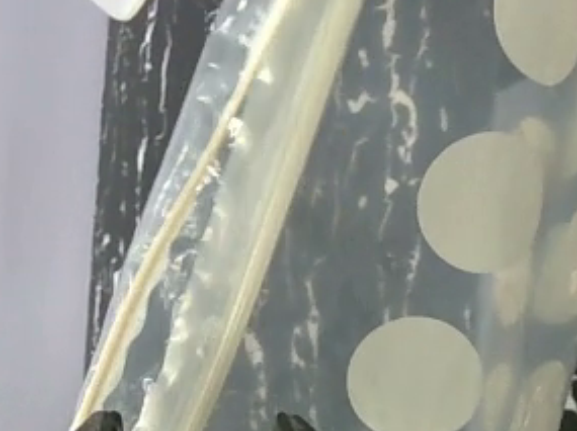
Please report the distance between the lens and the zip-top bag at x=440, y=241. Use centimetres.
18.6 cm

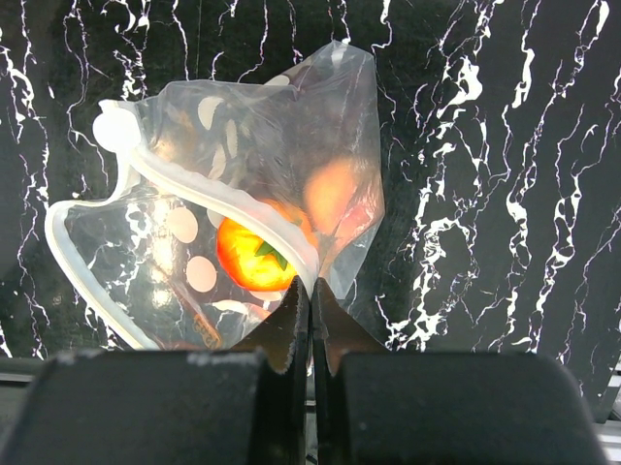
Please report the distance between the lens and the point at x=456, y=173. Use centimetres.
37.9 cm

